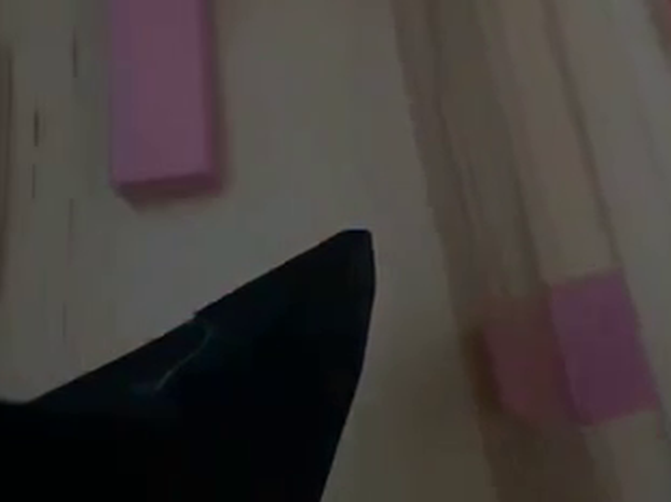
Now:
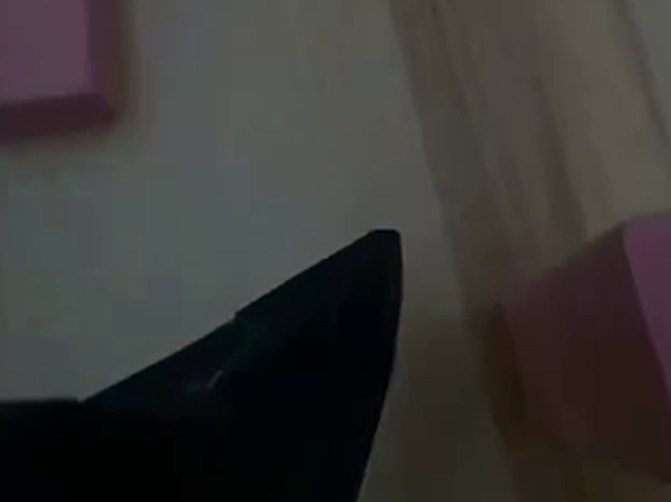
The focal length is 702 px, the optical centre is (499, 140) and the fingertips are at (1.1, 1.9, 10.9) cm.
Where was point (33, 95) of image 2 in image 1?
[169, 174]
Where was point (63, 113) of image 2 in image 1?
[184, 183]
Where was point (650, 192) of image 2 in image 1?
[593, 254]
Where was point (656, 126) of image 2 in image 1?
[599, 206]
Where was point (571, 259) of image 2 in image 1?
[534, 299]
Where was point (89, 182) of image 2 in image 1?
[199, 233]
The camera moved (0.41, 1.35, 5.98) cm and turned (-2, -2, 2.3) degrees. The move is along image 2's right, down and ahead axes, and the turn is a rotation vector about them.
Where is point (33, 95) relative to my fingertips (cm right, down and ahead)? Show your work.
Same point in image 1: (169, 174)
Lens distortion: small
Corrected for the turn = (169, 174) rotated by (2, 2, -2.3) degrees = (200, 162)
Disparity in x = 200 - 33 = 167 px
Pixels from centre = 200 - 499 = -299 px
Depth = (focal length × move right - pixels from centre × move ahead) / disparity = (702 × 0.41 - (-299) × 5.98) / 167 = (287.82 - (-1788.02)) / 167 = 2075.84 / 167 = 12.4 cm
Right of the camera = (x - centre x) × depth / focal length = (33 - 499) × 12.4 / 702 = -8.2 cm
Down from the camera = (y - centre y) × depth / focal length = (95 - 140) × 12.4 / 702 = -0.8 cm
From the fingertips = (right, down, depth) - fingertips = (-8.2, -0.8, 12.4) - (1.1, 1.9, 10.9) = (-9.3, -2.7, 1.5) cm
Would the fingertips close on that exact spot? no
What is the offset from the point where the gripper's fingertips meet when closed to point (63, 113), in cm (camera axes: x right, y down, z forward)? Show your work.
Same point in image 1: (184, 183)
Lens distortion: small
Corrected for the turn = (184, 183) rotated by (2, 2, -2.3) degrees = (215, 170)
Disparity in x = 215 - 63 = 152 px
Pixels from centre = 215 - 499 = -284 px
Depth = (focal length × move right - pixels from centre × move ahead) / disparity = (702 × 0.41 - (-284) × 5.98) / 152 = (287.82 - (-1698.32)) / 152 = 1986.14 / 152 = 13.1 cm
Right of the camera = (x - centre x) × depth / focal length = (63 - 499) × 13.1 / 702 = -8.1 cm
Down from the camera = (y - centre y) × depth / focal length = (113 - 140) × 13.1 / 702 = -0.5 cm
From the fingertips = (right, down, depth) - fingertips = (-8.1, -0.5, 13.1) - (1.1, 1.9, 10.9) = (-9.2, -2.4, 2.2) cm
Would the fingertips close on that exact spot? no
